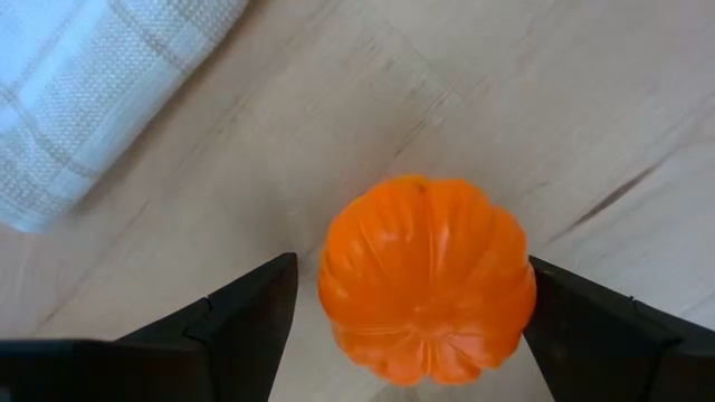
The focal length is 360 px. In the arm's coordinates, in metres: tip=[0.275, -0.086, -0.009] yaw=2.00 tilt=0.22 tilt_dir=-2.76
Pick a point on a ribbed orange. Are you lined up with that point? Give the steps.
Ribbed orange: at (425, 278)
Going straight down, the gripper lands at: (394, 267)
Error right in the image ≈ 0.002 m
Error up in the image ≈ 0.009 m, after correcting for the viewing angle (in raw pixels, the point is below the landing spot)
Image right, in the arm's axes = (cos(yaw), sin(yaw)) = (cos(2.00), sin(2.00)) = (-0.416, 0.909)
Image up, in the arm's axes = (-sin(yaw), cos(yaw)) = (-0.909, -0.416)
Move = error right · image right + error up · image up = 0.002 · (-0.416, 0.909) + 0.009 · (-0.909, -0.416) = (-0.009, -0.002) m
Goal = tip + move = (0.275, -0.086) + (-0.009, -0.002) = (0.266, -0.088) m
Length of the move = √((-0.009)² + (-0.002)²) = 0.009 m
Lined up (within 0.02 m)? 0.009 < 0.02, so yes
